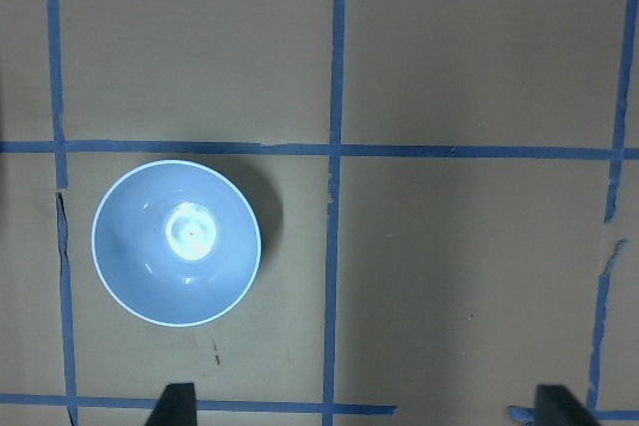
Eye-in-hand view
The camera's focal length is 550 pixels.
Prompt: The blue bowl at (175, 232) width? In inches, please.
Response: 5.3 in

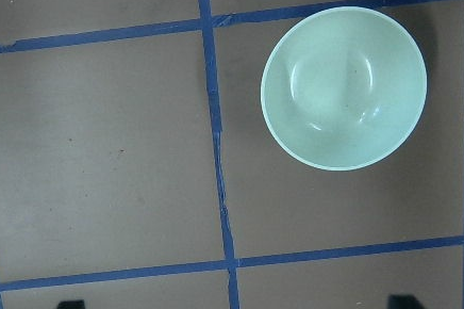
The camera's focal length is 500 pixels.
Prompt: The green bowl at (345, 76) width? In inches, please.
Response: 5.3 in

